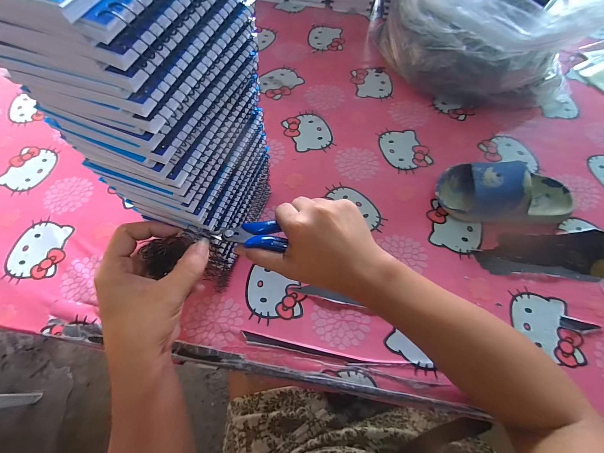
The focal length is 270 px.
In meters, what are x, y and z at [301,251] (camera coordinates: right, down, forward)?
(0.000, 0.021, 0.230)

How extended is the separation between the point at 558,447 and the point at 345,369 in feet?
0.56

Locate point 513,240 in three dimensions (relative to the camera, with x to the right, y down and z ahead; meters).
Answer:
(0.274, 0.018, 0.352)

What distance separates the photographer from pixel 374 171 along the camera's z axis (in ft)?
1.36

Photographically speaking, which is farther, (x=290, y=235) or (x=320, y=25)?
(x=320, y=25)

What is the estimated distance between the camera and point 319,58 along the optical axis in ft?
1.75

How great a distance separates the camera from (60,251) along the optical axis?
35.9 cm

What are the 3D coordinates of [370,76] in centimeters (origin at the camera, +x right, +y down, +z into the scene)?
(12.7, -28.0, 50.7)

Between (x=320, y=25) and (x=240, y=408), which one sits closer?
(x=240, y=408)

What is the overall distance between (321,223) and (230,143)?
107mm

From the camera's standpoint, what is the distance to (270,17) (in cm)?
59.9

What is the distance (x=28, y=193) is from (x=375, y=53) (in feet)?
2.09

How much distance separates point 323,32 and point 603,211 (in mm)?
586

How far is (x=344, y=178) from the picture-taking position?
0.41m

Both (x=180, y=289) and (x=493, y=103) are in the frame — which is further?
(x=493, y=103)

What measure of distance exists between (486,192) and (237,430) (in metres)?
0.49

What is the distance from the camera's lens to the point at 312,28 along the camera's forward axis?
1.885 ft

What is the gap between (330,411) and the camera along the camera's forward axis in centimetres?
43.9

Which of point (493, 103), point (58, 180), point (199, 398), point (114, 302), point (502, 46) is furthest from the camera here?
point (199, 398)

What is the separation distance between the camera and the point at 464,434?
0.39 meters

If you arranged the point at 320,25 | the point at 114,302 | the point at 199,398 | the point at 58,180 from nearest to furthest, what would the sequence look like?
1. the point at 114,302
2. the point at 58,180
3. the point at 320,25
4. the point at 199,398

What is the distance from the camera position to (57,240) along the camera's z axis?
0.37 meters

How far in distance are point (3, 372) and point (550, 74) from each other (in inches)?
73.43
